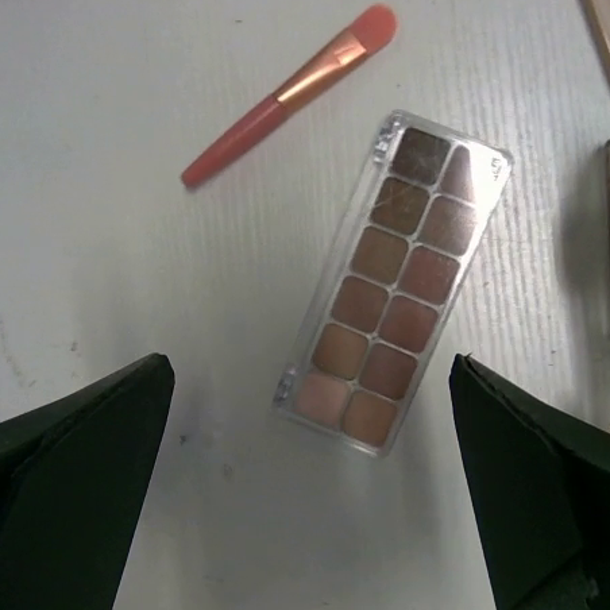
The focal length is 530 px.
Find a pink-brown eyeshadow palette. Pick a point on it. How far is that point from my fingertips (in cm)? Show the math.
Where the fingertips would meet: at (309, 367), depth ≈ 14.9 cm
Pink-brown eyeshadow palette: at (432, 182), depth ≈ 20.7 cm
Forward = object depth − fingertip depth = 20.7 − 14.9 = 5.8 cm
Right of the fingertips ≈ 4.5 cm
Down from the fingertips ≈ -6.6 cm
Total distance = √(forward² + right² + down²) = √(5.8² + 4.5² + (-6.6)²) = 9.9 cm
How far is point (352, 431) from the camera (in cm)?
21.8
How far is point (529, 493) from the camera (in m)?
0.09
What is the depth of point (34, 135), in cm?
22.9
